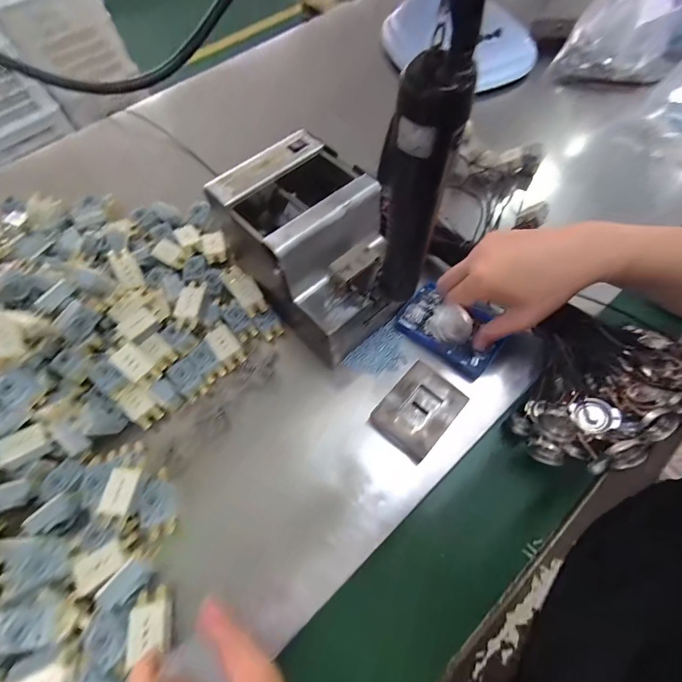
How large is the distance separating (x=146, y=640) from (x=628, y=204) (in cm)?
127.4

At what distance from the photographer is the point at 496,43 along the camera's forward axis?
1.978ft

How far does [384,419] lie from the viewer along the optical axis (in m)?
0.34

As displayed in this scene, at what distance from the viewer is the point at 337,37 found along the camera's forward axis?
367 millimetres

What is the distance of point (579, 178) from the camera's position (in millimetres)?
810

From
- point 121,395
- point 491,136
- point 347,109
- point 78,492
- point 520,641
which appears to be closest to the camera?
point 520,641

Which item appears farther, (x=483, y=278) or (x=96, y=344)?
(x=96, y=344)

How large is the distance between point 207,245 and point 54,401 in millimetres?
242

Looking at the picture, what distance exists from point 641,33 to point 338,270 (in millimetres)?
702

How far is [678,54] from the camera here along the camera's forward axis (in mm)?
644

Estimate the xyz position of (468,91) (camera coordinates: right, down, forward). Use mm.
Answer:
(59, -116, 164)

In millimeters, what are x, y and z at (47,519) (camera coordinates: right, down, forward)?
(-268, 163, 322)

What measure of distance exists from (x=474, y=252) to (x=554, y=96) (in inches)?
22.38

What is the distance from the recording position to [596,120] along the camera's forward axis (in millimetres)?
795

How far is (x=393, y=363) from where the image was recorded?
1.304ft

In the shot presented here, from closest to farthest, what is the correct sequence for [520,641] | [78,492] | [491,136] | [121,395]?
[520,641] → [78,492] → [121,395] → [491,136]

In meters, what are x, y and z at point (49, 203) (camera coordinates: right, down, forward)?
(-0.420, -0.198, 0.508)

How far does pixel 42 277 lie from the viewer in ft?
1.29

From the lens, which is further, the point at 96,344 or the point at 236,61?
the point at 236,61

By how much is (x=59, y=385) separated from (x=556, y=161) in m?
0.95

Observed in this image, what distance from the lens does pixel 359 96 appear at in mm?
423

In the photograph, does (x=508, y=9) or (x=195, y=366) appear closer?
(x=195, y=366)

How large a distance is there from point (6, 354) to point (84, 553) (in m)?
0.20
